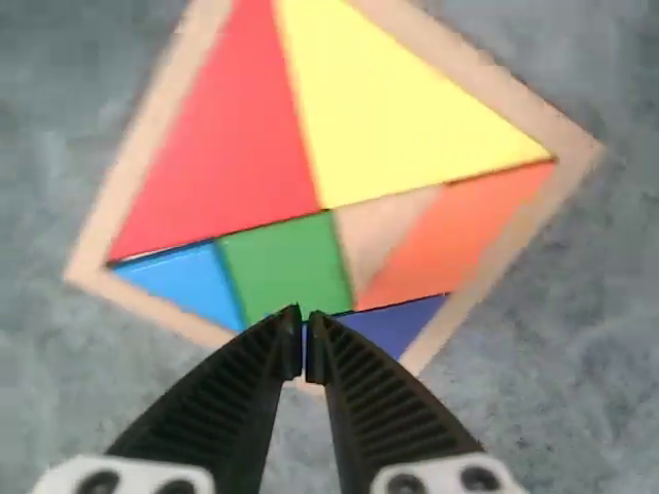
### dist the pale wedge at (377, 226) to the red triangle at (228, 154)?
Options: 1.2 inches | 0.7 inches | 0.4 inches | 2.0 inches
2.0 inches

### depth of the red triangle at (228, 154)
Options: 3.4 inches | 5.4 inches
5.4 inches

### Does the camera see pixel (637, 398) at a greater distance than the pale wedge at (377, 226)?
Options: No | Yes
Yes

### What distance is pixel (185, 249) from the camera at?
Options: 57.4 inches | 5.9 inches | 12.6 inches | 26.9 inches
5.9 inches

### i need the depth for pixel (603, 226)
Options: 8.6 inches | 6.1 inches | 12.2 inches
6.1 inches

